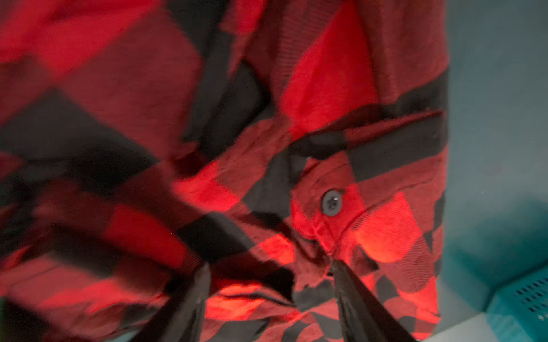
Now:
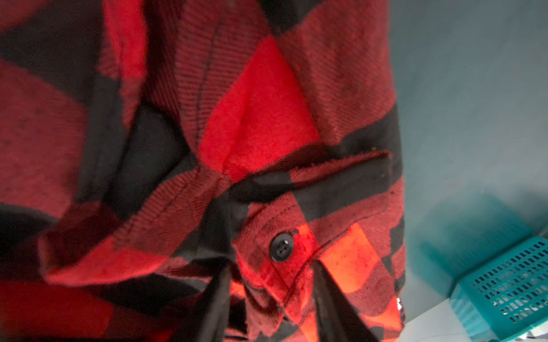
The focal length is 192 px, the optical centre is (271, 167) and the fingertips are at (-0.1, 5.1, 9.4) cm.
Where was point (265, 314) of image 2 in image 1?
[313, 263]
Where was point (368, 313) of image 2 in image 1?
[405, 288]
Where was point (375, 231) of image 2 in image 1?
[419, 203]
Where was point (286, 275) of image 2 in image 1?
[334, 229]
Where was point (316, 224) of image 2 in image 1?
[363, 185]
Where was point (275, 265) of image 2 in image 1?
[325, 218]
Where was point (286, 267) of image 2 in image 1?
[334, 222]
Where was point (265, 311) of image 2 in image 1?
[313, 261]
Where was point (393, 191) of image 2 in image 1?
[441, 158]
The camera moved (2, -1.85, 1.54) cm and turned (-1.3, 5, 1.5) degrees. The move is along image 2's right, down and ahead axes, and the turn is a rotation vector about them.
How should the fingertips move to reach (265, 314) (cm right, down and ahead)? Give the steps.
Same point in image 1: (313, 263)
Lens distortion: small
Without the rotation = (313, 263) rotated by (1.3, -5, -1.5) degrees = (298, 255)
Shift in y = 255 - 314 = -59 px
Pixels from centre = 255 - 167 = 88 px
Depth = (focal length * move down - pixels from centre * move ahead) / shift = (192 * (-1.85) - 88 * 1.54) / (-59) = (-355.2 - 135.52) / (-59) = -490.72 / (-59) = 8.3 cm
Right of the camera: about -0.3 cm
Down from the camera: about 6.0 cm
From the fingertips = (right, down, depth) - fingertips = (-0.3, 6.0, 8.3) - (-0.1, 5.1, 9.4) = (-0.2, 0.9, -1.1) cm
Would the fingertips close on that exact spot? yes
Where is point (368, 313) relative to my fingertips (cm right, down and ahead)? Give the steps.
Same point in image 1: (405, 288)
Lens distortion: small
Without the rotation = (405, 288) rotated by (1.3, -5, -1.5) degrees = (383, 273)
Shift in y = 273 - 313 = -40 px
Pixels from centre = 273 - 167 = 106 px
Depth = (focal length * move down - pixels from centre * move ahead) / shift = (192 * (-1.85) - 106 * 1.54) / (-40) = (-355.2 - 163.24) / (-40) = -518.44 / (-40) = 13.0 cm
Right of the camera: about 6.6 cm
Down from the camera: about 9.3 cm
From the fingertips = (right, down, depth) - fingertips = (6.6, 9.3, 13.0) - (-0.1, 5.1, 9.4) = (6.7, 4.2, 3.6) cm
Would the fingertips close on that exact spot? no
